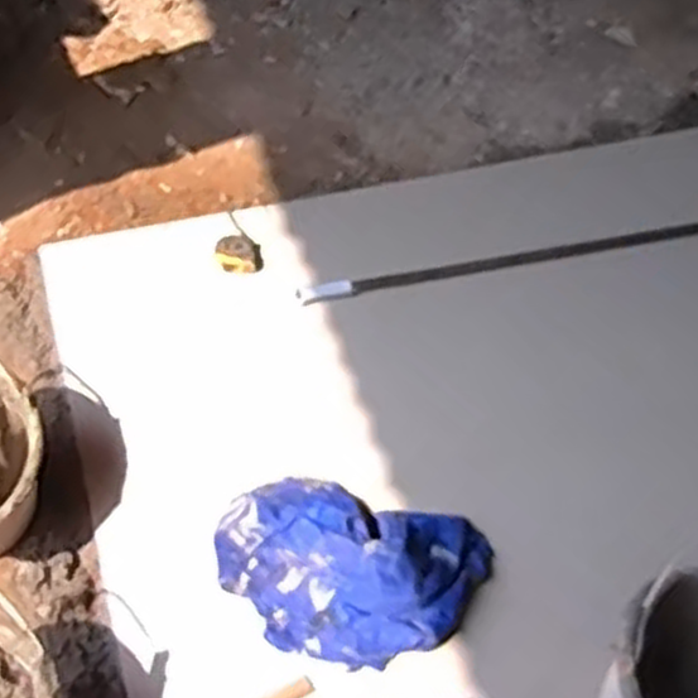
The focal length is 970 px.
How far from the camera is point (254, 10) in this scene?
2.18 m

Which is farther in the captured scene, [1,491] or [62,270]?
[62,270]

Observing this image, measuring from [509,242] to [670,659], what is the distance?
0.76m

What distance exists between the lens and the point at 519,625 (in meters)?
1.49

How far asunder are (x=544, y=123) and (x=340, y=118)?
0.43 meters

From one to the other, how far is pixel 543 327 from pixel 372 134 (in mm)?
553

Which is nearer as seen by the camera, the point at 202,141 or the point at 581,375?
the point at 581,375

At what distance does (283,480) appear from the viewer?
58.40 inches

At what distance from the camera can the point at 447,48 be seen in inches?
87.09

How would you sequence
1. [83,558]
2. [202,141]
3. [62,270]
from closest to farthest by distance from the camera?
[83,558], [62,270], [202,141]

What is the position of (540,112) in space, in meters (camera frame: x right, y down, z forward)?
(0.402, -0.506, 2.114)

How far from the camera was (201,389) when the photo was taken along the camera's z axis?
1.59 meters

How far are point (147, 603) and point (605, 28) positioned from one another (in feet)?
5.55

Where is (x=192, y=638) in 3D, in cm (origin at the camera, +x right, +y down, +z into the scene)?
(-21.9, 39.7, 136.2)

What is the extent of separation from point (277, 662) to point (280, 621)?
0.172ft

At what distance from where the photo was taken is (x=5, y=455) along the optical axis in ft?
4.37

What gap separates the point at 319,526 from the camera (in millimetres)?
1420

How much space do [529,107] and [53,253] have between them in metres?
1.06

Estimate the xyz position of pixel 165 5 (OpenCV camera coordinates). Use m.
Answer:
(-0.421, -0.795, 2.162)

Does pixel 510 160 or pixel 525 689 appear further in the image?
pixel 510 160

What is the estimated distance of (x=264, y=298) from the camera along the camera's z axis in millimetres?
1696

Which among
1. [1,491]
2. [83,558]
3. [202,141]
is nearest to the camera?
[1,491]

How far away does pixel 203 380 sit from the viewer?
5.246ft
